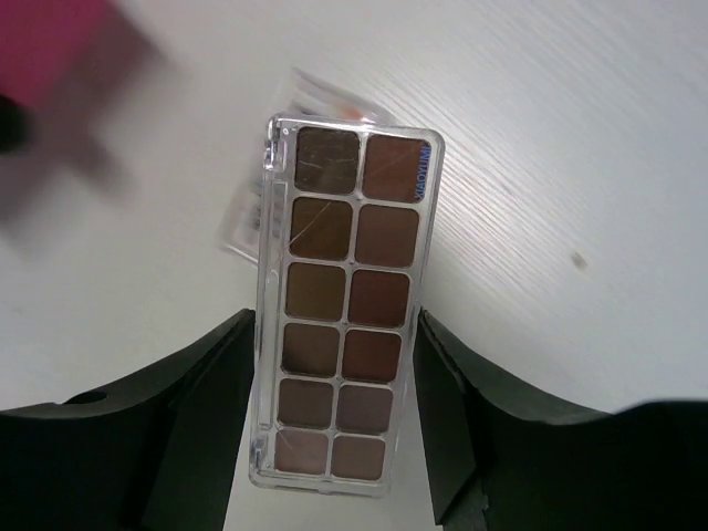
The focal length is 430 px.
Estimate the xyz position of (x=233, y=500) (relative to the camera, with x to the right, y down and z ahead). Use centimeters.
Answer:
(-8.0, 15.2, 28.6)

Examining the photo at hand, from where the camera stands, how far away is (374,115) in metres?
0.248

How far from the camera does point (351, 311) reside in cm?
13.6

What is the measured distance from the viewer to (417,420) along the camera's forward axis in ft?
0.851

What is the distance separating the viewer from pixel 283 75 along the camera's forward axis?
255 mm

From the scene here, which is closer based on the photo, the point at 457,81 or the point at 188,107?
the point at 457,81

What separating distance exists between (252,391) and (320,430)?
0.027 meters

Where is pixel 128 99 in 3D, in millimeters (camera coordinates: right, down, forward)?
(-144, -111, 274)

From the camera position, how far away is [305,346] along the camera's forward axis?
5.55 inches

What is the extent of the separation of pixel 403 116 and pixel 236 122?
0.101 meters

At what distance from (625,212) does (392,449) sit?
180mm

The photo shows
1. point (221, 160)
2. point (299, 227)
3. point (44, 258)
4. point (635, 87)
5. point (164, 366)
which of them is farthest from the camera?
point (44, 258)

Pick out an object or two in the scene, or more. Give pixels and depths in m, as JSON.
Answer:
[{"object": "brown palette", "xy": [345, 335], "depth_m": 0.139}]

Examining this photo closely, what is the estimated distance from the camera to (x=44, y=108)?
28.5 centimetres

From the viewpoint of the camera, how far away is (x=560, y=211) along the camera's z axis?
23.5 centimetres

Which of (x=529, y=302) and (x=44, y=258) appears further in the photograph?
(x=44, y=258)

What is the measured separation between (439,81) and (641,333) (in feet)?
0.581

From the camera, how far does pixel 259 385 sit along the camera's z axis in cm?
14.6
